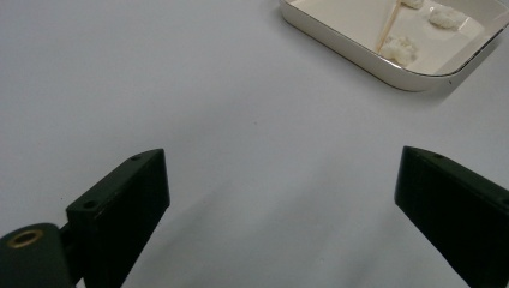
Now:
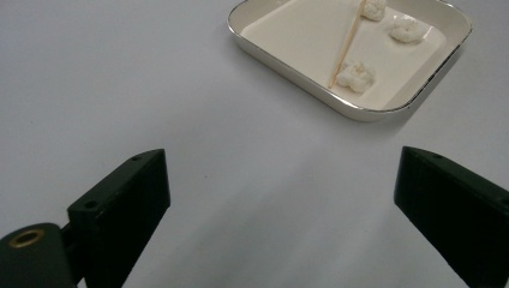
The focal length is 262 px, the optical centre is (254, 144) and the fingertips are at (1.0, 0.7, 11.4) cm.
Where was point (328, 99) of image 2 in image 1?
[376, 63]
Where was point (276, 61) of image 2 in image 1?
[325, 28]
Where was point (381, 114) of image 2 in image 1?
[429, 79]
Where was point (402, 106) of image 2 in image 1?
[451, 73]
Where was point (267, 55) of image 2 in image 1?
[316, 22]
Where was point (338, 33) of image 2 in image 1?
[380, 15]
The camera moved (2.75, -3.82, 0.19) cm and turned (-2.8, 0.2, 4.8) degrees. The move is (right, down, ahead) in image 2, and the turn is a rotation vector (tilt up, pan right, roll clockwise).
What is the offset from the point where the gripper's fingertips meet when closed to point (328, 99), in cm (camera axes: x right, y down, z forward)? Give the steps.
Match in image 1: (376, 63)
Lens distortion: small
With the camera's turn undone = (376, 63) rotated by (2.8, -0.2, -4.8) degrees = (369, 39)
Parallax in y = 39 - 99 = -60 px
Pixels from centre = 39 - 144 = -105 px
Depth = (focal length · move down - pixels from centre · move ahead) / parallax = (262 · (-3.82) - (-105) · 0.19) / (-60) = (-1000.84 - (-19.95)) / (-60) = -980.89 / (-60) = 16.3 cm
Right of the camera = (x - centre x) · depth / focal length = (328 - 254) · 16.3 / 262 = 4.6 cm
Down from the camera = (y - centre y) · depth / focal length = (99 - 144) · 16.3 / 262 = -2.8 cm
From the fingertips = (right, down, depth) - fingertips = (4.6, -2.8, 16.3) - (1.0, 0.7, 11.4) = (3.6, -3.5, 4.9) cm
Would closing now pinch that exact spot? no
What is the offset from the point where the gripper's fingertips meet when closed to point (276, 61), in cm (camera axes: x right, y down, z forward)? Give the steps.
Match in image 1: (325, 28)
Lens distortion: small
With the camera's turn undone = (325, 28) rotated by (2.8, -0.2, -4.8) degrees = (315, 7)
Parallax in y = 7 - 61 = -54 px
Pixels from centre = 7 - 144 = -137 px
Depth = (focal length · move down - pixels from centre · move ahead) / parallax = (262 · (-3.82) - (-137) · 0.19) / (-54) = (-1000.84 - (-26.03)) / (-54) = -974.81 / (-54) = 18.1 cm
Right of the camera = (x - centre x) · depth / focal length = (276 - 254) · 18.1 / 262 = 1.5 cm
Down from the camera = (y - centre y) · depth / focal length = (61 - 144) · 18.1 / 262 = -5.7 cm
From the fingertips = (right, down, depth) - fingertips = (1.5, -5.7, 18.1) - (1.0, 0.7, 11.4) = (0.5, -6.4, 6.7) cm
Would closing now pinch that exact spot? no
